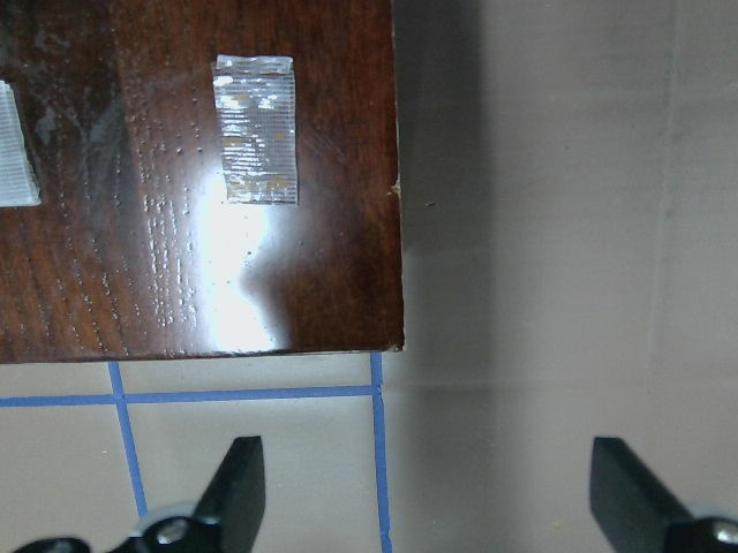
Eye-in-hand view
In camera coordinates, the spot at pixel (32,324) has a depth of 24 cm.
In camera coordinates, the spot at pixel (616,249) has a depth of 43 cm.
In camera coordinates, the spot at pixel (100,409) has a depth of 48 cm.
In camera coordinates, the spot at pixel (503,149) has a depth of 41 cm.
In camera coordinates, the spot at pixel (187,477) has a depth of 50 cm.
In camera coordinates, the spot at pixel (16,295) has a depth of 24 cm.
